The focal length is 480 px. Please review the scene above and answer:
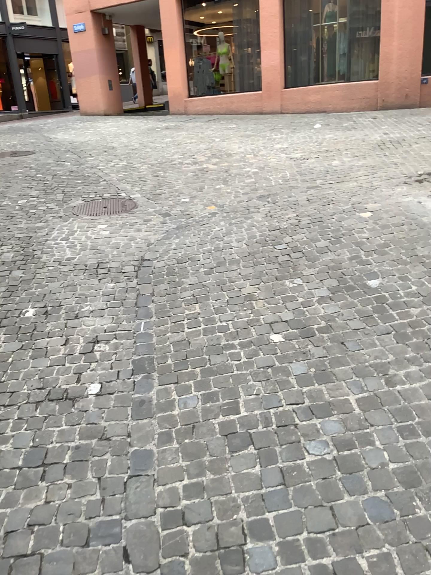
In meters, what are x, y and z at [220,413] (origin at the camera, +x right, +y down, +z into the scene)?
(0.03, 0.61, 2.20)

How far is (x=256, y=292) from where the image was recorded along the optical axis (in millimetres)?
3199

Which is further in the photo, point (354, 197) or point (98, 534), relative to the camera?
point (354, 197)

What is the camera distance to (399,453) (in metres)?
1.87

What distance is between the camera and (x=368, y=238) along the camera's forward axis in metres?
3.67

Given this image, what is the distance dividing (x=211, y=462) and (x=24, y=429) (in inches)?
35.2

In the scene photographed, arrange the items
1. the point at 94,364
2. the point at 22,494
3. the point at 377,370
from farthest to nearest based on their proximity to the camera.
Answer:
the point at 94,364 → the point at 377,370 → the point at 22,494

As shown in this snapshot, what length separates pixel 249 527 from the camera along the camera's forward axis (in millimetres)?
1656

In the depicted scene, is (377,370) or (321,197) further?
(321,197)

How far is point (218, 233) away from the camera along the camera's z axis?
4254 mm

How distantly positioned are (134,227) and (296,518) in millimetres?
3447

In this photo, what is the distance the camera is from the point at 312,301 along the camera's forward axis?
300 centimetres

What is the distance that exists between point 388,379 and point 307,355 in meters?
0.43

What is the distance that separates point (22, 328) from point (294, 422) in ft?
6.10

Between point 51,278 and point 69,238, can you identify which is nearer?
point 51,278

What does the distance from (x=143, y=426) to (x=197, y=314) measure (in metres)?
1.01

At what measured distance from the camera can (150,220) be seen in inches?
189

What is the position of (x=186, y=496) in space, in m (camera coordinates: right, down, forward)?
(-0.11, 0.81, 1.81)

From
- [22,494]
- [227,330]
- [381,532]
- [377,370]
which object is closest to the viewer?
[381,532]

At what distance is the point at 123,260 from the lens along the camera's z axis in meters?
3.93

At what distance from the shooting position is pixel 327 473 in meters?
1.82

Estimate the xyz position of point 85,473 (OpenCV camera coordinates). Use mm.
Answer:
(-528, 787, 1949)

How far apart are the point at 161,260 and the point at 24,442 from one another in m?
2.01
